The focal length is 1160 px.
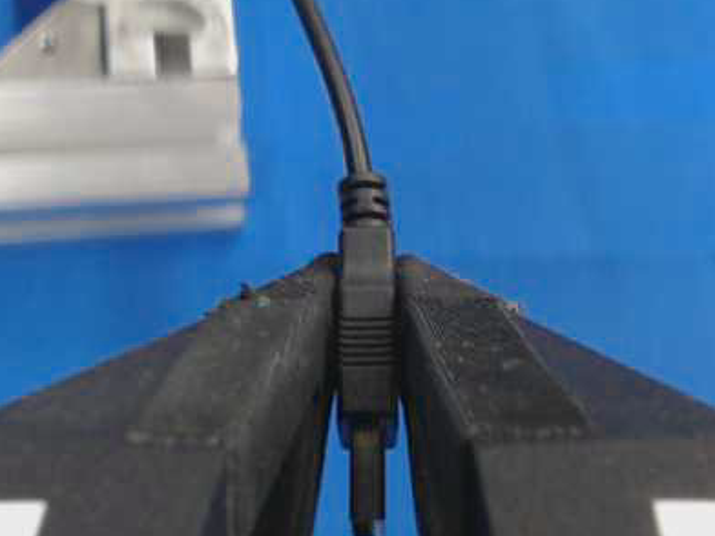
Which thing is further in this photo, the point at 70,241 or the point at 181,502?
the point at 70,241

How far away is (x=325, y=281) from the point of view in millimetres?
142

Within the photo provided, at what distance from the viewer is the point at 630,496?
71 millimetres

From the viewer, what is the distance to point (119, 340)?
0.27 metres

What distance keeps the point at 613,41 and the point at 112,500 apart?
10.54 inches

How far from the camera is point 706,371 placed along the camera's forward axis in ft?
0.94

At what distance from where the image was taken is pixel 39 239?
26.4 cm

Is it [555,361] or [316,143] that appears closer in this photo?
[555,361]

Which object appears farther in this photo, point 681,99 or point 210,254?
point 681,99

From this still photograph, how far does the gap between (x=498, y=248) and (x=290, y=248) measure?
52mm

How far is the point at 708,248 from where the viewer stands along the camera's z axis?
29.7 centimetres

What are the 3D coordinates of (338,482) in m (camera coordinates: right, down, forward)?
(-0.004, 0.048, 0.259)

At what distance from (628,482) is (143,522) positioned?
29mm

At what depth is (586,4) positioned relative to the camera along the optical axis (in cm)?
31.5

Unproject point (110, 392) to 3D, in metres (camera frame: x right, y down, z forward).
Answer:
(-0.019, 0.009, 0.088)

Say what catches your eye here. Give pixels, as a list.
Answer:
- wire (318, 51)

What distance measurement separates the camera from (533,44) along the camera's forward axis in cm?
30.8

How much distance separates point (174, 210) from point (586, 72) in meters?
0.12
